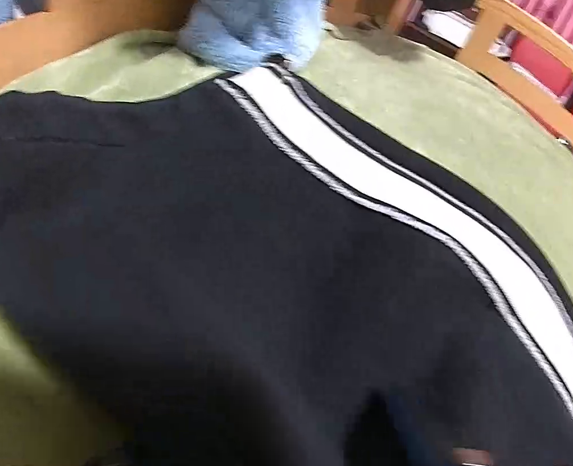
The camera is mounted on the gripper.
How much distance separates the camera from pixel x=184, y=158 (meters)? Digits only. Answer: 0.165
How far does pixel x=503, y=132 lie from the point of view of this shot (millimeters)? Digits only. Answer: 506
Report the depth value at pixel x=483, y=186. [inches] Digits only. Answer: 12.2
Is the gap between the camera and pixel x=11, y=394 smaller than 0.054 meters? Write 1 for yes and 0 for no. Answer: 0
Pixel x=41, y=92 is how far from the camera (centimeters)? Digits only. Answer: 20.2
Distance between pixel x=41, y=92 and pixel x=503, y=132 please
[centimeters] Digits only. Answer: 63.2
